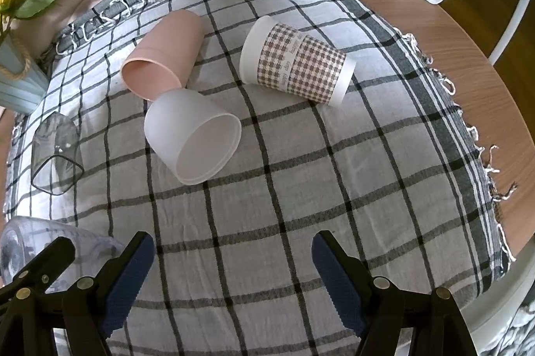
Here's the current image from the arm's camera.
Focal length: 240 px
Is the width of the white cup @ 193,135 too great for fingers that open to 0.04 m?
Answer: yes
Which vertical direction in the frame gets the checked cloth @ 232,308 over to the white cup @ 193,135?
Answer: up
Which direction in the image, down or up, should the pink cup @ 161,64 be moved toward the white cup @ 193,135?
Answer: down
